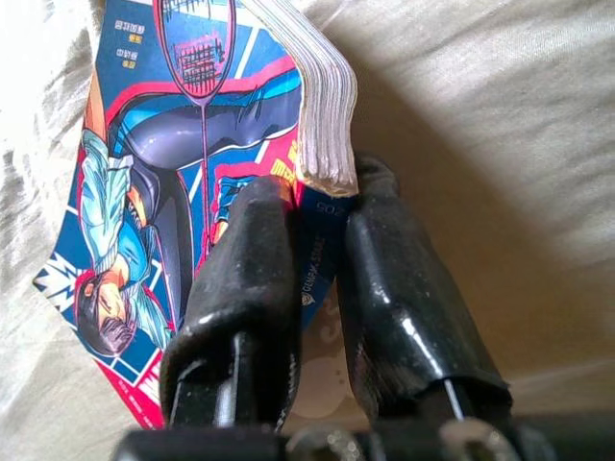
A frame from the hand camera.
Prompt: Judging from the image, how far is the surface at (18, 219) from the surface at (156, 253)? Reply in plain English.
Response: 135 millimeters

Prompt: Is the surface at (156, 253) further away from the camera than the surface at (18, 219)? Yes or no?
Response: no

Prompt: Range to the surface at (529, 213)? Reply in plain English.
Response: 104 millimeters.

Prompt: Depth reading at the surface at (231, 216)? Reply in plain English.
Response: It's roughly 72 millimeters from the lens.

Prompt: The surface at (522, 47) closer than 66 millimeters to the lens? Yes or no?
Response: no

